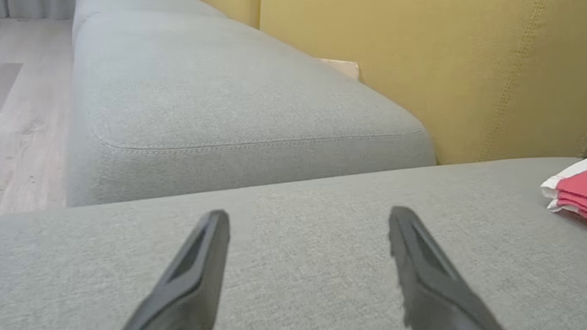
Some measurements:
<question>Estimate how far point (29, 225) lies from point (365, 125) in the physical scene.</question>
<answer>Around 48.2 cm.</answer>
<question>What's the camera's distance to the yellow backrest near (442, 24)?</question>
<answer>The depth is 73.7 cm.</answer>
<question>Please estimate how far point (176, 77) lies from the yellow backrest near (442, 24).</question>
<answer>Roughly 47.1 cm in a straight line.</answer>
